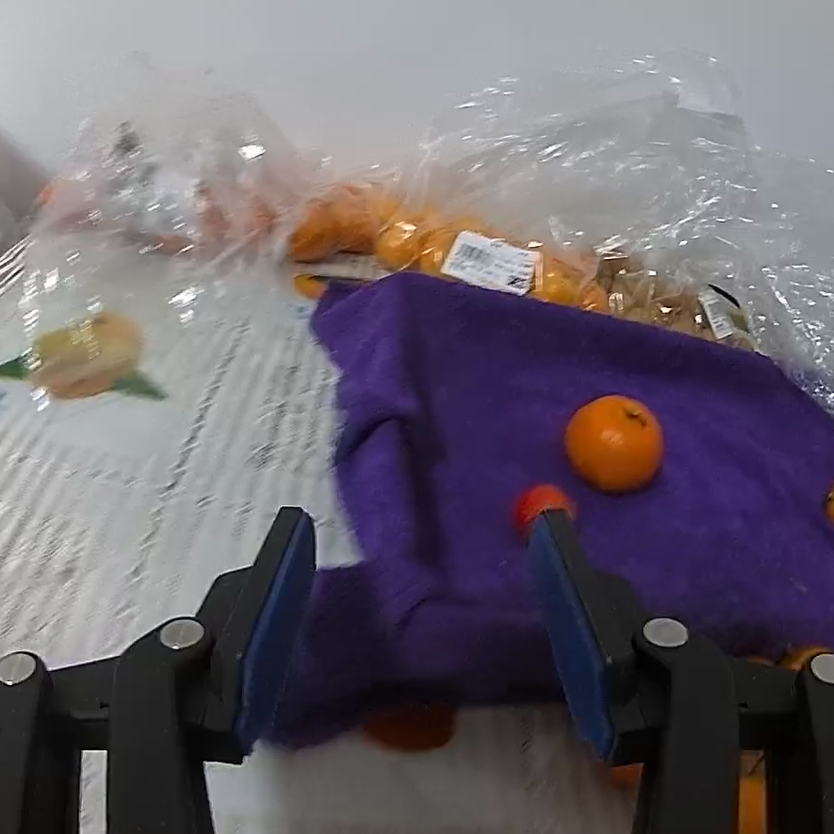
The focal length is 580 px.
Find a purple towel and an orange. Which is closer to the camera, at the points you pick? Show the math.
Purple towel: pixel (460, 386), depth ≈ 28.3 cm
Orange: pixel (612, 442), depth ≈ 22.8 cm
Comparison: 22.8 < 28.3
Closer to the camera: orange
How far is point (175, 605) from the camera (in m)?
0.155
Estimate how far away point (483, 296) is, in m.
0.313
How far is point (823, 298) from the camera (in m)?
0.354
